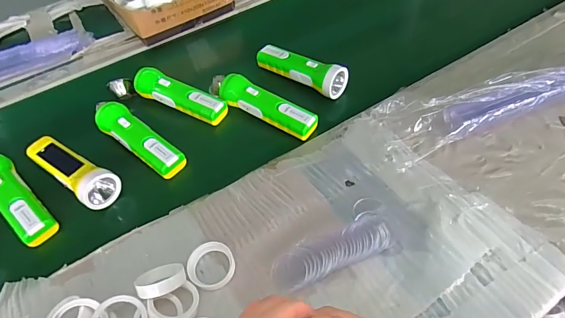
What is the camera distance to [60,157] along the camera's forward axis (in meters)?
0.514

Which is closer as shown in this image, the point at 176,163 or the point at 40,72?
the point at 176,163

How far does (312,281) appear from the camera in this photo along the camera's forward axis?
41.8cm

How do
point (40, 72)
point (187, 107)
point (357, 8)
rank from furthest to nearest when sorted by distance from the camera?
point (357, 8) > point (40, 72) > point (187, 107)

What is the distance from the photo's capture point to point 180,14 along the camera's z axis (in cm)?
65.4

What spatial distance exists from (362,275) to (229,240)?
0.161 m

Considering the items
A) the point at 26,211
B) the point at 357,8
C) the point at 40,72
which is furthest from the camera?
the point at 357,8

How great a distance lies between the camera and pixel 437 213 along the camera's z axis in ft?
1.514

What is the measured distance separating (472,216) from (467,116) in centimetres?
13.4

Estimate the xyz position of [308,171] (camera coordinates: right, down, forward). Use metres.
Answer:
(0.036, 0.018, 0.510)

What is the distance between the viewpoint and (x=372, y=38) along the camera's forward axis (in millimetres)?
968

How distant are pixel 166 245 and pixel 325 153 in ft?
0.797

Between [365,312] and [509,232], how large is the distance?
0.197 m

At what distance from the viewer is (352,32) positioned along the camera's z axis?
963mm

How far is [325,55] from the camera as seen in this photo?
0.994 m

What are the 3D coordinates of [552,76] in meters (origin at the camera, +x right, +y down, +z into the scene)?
(0.358, -0.110, 0.496)

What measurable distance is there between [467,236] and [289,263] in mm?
213

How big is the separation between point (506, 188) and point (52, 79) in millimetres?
724

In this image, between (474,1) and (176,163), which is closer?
(176,163)

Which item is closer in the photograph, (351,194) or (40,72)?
(351,194)

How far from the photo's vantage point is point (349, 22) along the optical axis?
954 mm

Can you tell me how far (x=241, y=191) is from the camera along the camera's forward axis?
494mm

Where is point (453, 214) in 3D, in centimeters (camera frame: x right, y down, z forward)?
(21.0, 6.8, 45.9)
